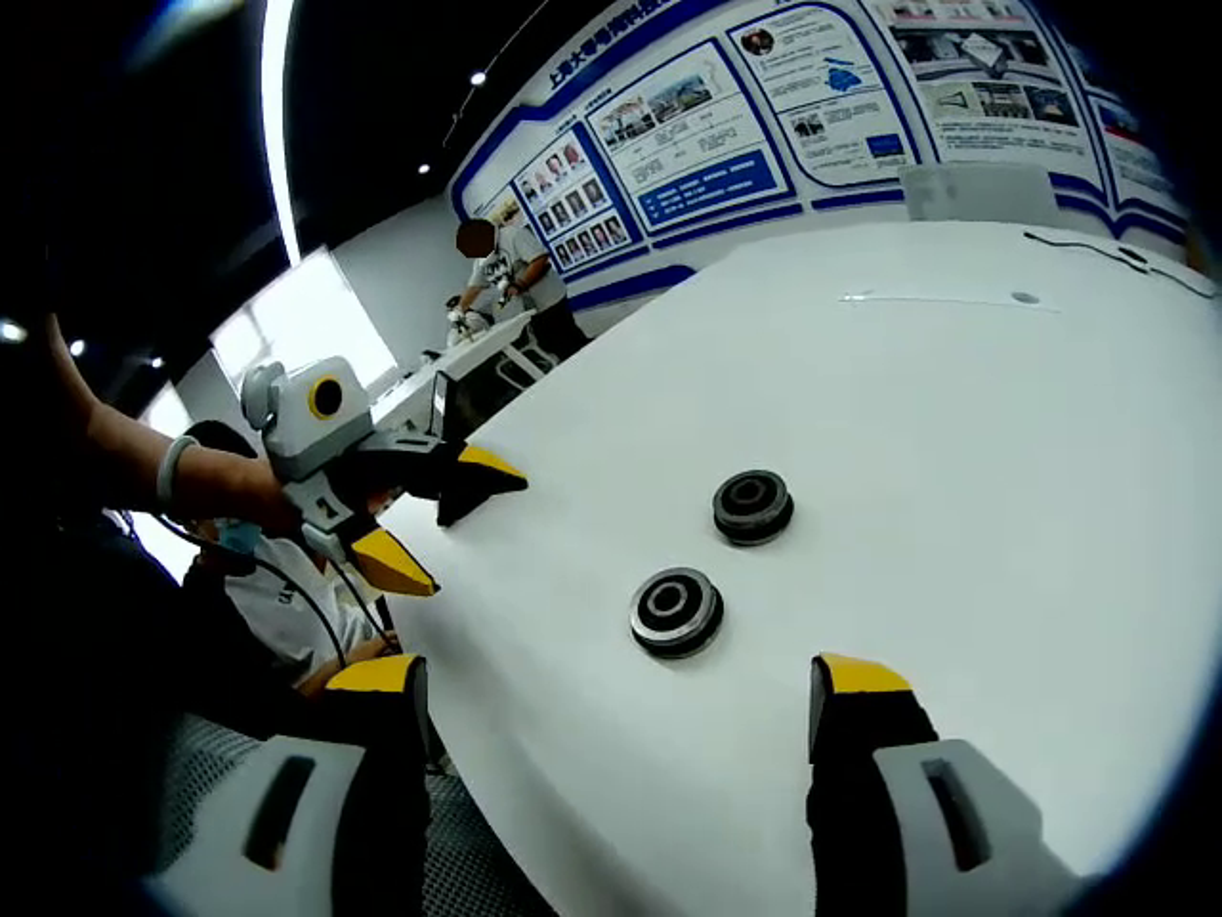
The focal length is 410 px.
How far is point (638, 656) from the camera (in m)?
0.183
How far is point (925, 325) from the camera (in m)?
0.289
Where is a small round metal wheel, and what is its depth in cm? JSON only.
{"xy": [676, 610], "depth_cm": 17.0}
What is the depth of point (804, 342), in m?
0.364
